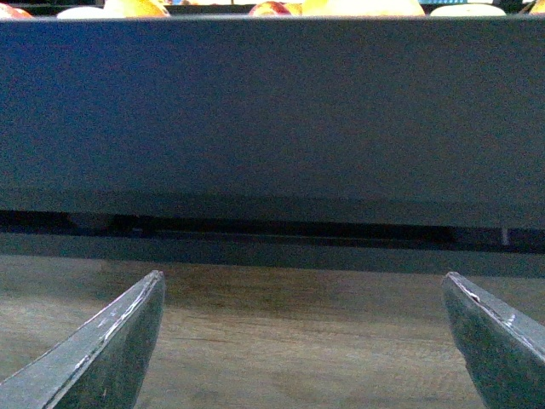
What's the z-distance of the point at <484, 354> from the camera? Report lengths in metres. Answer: 0.082 m.
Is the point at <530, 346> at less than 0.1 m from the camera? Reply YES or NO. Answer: YES.
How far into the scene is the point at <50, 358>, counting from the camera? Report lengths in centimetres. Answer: 6.5 cm.
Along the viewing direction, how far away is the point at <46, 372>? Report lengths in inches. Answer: 2.4 in.
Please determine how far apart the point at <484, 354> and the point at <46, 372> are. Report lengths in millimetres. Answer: 96 mm.
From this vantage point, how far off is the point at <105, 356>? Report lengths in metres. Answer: 0.070 m.
